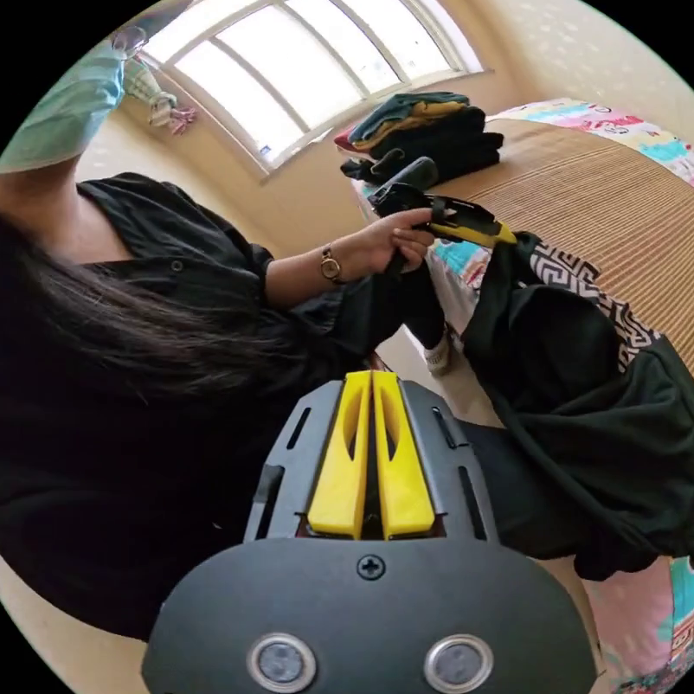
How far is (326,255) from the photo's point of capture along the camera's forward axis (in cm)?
33.4

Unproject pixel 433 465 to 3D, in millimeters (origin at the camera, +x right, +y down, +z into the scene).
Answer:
(27, 37, 67)

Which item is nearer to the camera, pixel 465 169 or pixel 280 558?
pixel 280 558

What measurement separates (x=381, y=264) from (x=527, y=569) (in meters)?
0.331

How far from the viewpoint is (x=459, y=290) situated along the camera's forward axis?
1.589 feet

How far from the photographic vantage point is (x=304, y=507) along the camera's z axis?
0.189 feet

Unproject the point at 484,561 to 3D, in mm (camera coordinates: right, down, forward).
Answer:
(30, 47, 34)

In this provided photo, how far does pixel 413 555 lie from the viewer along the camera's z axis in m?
0.039

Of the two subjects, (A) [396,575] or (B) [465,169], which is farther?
(B) [465,169]

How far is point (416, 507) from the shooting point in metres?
0.056

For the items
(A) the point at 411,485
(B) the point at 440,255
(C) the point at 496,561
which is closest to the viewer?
(C) the point at 496,561

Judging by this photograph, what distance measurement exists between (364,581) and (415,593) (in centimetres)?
1.1

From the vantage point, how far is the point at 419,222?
0.955ft

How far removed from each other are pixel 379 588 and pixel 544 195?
0.774 meters

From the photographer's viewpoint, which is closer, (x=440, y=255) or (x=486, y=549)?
(x=486, y=549)

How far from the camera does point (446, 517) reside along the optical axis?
5.1 centimetres

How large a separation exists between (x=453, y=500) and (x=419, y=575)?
0.086 ft

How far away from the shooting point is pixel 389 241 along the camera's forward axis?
0.997 feet

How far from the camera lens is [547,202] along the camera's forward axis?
16.38 inches

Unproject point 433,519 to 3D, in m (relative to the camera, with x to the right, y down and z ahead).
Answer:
(0.022, 0.046, 0.052)

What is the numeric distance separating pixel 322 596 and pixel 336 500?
2.8 cm

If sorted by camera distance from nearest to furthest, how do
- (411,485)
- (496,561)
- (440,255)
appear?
(496,561), (411,485), (440,255)

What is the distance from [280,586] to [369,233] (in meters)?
0.343
